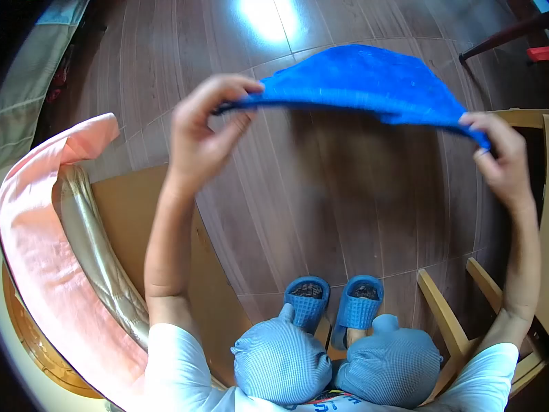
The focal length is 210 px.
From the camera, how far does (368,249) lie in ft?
1.558

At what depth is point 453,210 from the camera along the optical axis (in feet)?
1.260

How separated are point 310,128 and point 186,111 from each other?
0.335 metres

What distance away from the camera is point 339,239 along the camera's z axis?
0.486 meters

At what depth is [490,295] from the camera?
10.40 inches

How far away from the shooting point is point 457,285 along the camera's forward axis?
418 millimetres

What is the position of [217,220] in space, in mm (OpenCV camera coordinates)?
(-155, 39, 557)

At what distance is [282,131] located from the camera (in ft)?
1.477

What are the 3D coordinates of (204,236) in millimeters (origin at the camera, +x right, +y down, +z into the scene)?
(-193, 82, 548)

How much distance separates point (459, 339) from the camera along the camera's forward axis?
0.680 ft

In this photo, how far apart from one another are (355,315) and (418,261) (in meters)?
0.221

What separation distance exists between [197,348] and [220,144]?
243mm

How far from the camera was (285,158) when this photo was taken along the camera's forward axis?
47.0 centimetres

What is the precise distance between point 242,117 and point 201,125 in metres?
0.041

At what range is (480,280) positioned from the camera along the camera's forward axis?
1.036ft

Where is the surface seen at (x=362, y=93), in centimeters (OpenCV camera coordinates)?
(9.4, -12.6, 19.5)

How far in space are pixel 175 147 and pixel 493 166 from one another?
33.5cm

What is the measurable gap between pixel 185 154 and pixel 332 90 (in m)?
0.166
